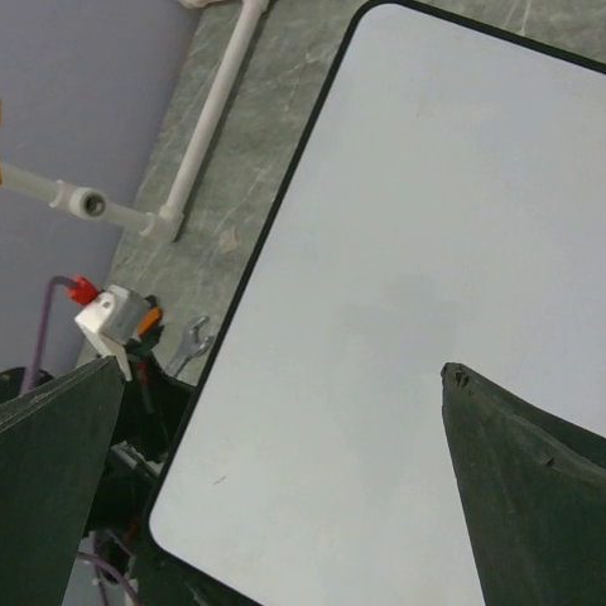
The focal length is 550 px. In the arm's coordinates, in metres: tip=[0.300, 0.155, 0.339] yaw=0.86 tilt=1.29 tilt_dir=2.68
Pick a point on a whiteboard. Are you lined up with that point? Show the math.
Whiteboard: pixel (535, 224)
Spot straight below the gripper: (593, 441)
Offset right in the picture ≈ 0.013 m (as if seen from straight overhead; perspective puts the point's pixel left of the landing spot)
Offset up in the picture ≈ 0.125 m
Picture right, in the arm's axes = (cos(yaw), sin(yaw)) = (cos(0.86), sin(0.86)) = (0.652, 0.758)
Picture up, in the arm's axes = (-sin(yaw), cos(yaw)) = (-0.758, 0.652)
Move = offset right × picture right + offset up × picture up = 0.013 × (0.652, 0.758) + 0.125 × (-0.758, 0.652) = (-0.086, 0.091) m
New position = tip + move = (0.300, 0.155) + (-0.086, 0.091) = (0.214, 0.246) m
Length of the move = √((-0.086)² + 0.091²) = 0.125 m
Lined up (within 0.02 m)? 0.125 ≥ 0.02, so no
